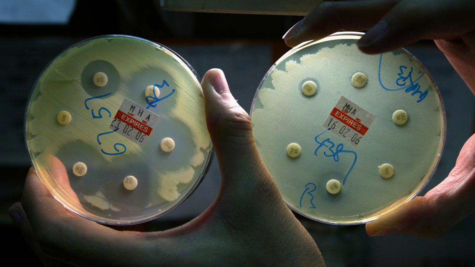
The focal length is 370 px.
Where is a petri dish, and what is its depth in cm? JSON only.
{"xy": [347, 128], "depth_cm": 17.1}
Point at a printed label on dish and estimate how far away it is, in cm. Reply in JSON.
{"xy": [348, 121], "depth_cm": 17.1}
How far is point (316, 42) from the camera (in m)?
0.175
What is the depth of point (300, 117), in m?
0.172
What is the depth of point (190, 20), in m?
0.199
